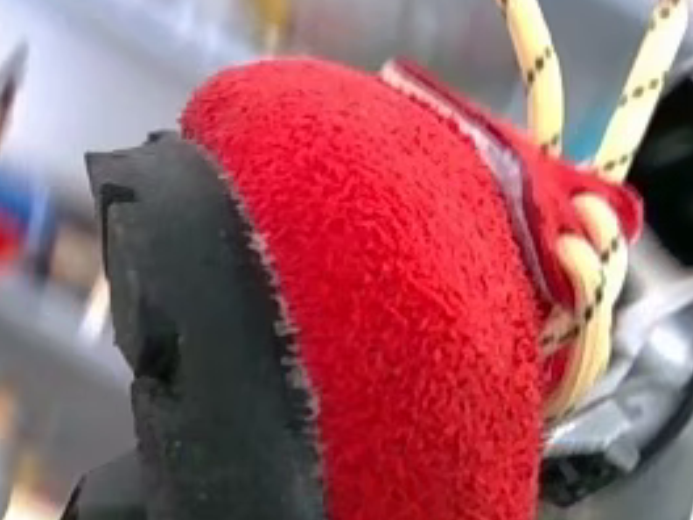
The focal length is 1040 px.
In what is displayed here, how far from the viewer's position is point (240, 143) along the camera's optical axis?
7.3 cm

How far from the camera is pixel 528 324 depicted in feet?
0.220

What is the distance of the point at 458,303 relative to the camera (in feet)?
0.205

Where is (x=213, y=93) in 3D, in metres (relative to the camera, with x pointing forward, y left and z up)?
(0.080, 0.010, 0.013)

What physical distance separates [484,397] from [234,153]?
24 millimetres

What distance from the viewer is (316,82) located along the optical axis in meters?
0.077

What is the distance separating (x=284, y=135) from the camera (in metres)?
0.072

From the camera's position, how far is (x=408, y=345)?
0.060 meters

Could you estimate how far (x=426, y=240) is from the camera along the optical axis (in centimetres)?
6.5

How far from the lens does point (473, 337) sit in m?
0.062

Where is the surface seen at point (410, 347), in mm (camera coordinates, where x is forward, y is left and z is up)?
(60, -3, -5)

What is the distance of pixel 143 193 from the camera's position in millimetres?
73

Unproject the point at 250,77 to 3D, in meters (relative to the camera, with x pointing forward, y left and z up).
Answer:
(0.080, 0.007, 0.014)
